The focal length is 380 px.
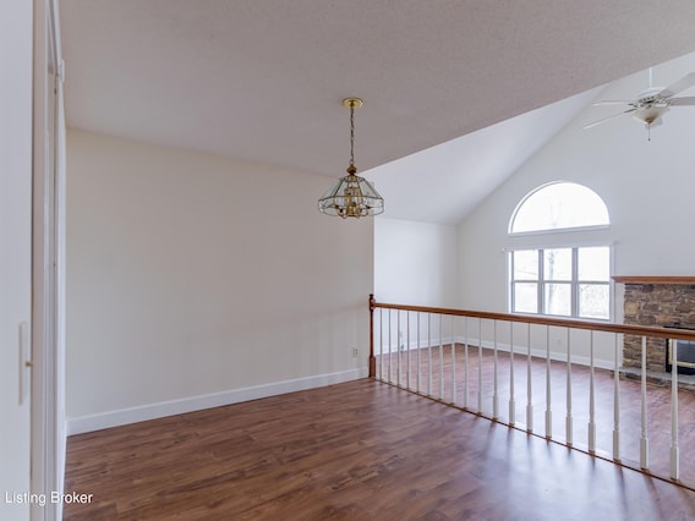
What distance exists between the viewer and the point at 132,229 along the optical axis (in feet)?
10.4

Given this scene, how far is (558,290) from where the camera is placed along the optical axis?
6.33 meters

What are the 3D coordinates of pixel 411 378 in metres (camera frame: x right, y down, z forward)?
(0.81, 1.49, 4.79)

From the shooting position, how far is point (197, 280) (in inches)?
137

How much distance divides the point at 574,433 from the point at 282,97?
3.49 metres

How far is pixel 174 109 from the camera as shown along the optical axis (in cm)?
262

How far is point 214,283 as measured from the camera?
11.7 feet

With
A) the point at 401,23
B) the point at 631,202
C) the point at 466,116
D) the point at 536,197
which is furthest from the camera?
the point at 536,197

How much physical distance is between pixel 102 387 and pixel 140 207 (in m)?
1.49

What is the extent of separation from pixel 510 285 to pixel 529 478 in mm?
4984

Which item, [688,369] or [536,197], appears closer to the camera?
[688,369]

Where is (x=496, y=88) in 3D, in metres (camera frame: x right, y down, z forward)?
(0.93, -1.07, 2.36)

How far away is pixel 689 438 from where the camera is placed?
3107 mm

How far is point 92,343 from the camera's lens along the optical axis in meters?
3.00

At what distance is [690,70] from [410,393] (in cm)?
555

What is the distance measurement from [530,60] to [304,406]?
3204 millimetres

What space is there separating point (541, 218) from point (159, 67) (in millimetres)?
6239

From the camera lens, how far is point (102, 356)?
9.97 ft

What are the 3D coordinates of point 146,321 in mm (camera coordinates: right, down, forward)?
(-1720, 518, 3241)

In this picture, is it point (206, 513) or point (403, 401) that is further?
point (403, 401)

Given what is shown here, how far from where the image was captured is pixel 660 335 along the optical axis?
7.84 ft

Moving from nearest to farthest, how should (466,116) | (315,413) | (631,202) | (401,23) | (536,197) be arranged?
(401,23) < (466,116) < (315,413) < (631,202) < (536,197)

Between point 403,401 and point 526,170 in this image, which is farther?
point 526,170
